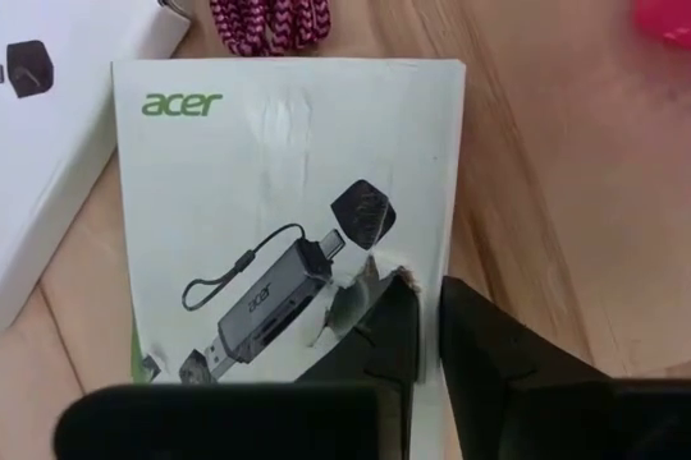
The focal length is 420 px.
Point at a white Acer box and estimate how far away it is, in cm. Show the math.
Position in the image: (289, 153)
Edge pixels: (128, 255), (447, 259)
Size in the image = √((447 − 128)² + (259 − 255)²) = 319 px
Real size ≈ 8.0 cm
Distance = focal length × real size / size in the image = 420 × 8.0 / 319 = 10.5 cm
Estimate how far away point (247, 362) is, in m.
0.103
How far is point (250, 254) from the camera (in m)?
0.101
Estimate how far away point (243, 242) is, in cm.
10.0
